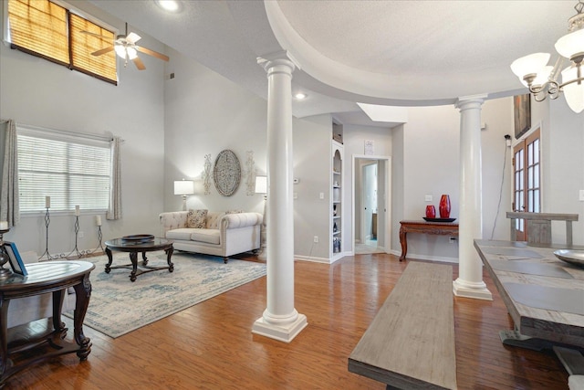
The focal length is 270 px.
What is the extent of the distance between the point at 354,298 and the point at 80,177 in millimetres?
5648

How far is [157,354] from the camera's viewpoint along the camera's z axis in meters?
1.93

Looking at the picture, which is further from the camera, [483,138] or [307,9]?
[483,138]

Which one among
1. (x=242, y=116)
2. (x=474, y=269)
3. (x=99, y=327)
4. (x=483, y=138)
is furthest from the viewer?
(x=242, y=116)

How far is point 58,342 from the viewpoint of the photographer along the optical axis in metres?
1.99

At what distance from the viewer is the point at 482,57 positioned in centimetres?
261

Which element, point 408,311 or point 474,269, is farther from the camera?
point 474,269

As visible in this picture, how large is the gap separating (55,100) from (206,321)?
5.28 metres

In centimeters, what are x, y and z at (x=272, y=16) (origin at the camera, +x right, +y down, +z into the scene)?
(-13, -117, 178)

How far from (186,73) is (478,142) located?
6292mm

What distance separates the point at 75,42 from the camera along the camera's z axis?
5320 mm

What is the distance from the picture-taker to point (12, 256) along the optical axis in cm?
174

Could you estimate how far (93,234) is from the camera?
18.2ft

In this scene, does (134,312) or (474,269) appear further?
(474,269)

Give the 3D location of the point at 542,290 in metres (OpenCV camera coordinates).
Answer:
(0.93, 0.35, 1.01)

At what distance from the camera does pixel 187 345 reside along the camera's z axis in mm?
2043

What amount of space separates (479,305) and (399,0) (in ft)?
9.67

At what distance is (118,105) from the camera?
5.98 metres

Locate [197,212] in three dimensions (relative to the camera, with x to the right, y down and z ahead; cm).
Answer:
(-199, 36, 571)

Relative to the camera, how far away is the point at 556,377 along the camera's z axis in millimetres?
1685

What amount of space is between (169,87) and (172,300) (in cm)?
583

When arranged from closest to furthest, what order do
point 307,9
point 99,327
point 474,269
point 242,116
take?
point 307,9
point 99,327
point 474,269
point 242,116

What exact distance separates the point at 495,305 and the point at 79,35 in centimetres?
807
